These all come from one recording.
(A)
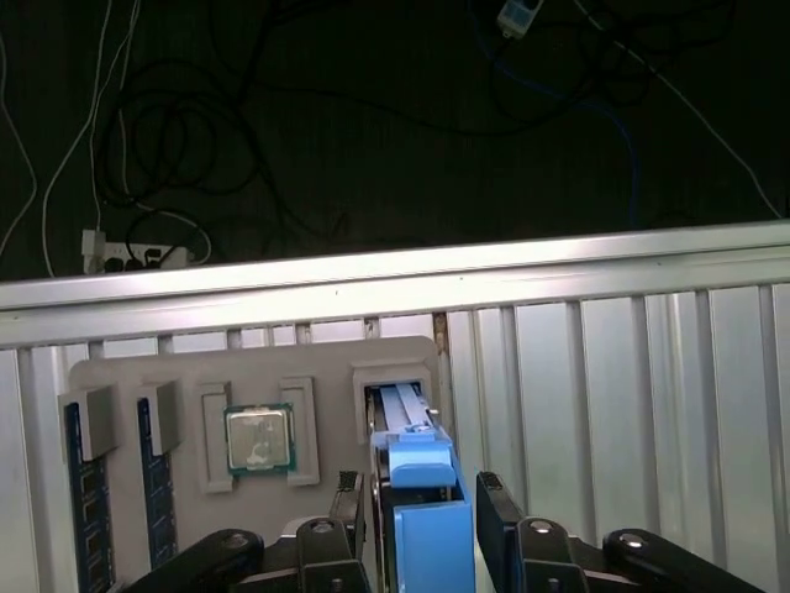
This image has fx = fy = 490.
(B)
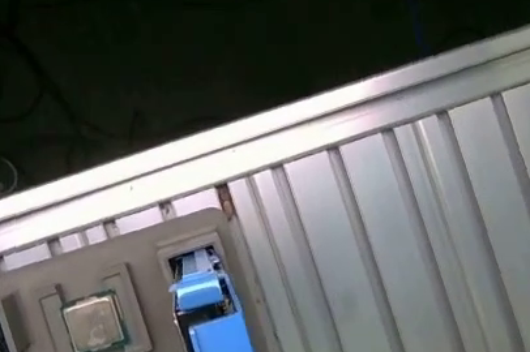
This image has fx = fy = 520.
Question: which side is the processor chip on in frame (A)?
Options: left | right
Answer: left

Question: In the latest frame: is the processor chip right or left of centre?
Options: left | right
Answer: left

